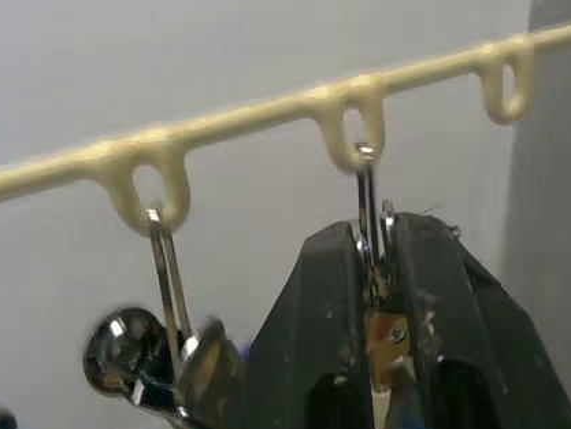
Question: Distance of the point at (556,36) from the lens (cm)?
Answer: 14.4 cm

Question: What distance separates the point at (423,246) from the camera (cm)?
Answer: 8.5 cm

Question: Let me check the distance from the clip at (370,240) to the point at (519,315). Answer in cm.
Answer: 3.5 cm

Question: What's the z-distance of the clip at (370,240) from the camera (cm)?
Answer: 10.2 cm

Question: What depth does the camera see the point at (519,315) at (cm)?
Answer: 7.2 cm

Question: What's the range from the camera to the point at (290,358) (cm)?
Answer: 6.9 cm

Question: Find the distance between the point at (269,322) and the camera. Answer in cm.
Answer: 7.8 cm

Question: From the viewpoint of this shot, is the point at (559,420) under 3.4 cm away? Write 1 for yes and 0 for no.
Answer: 0

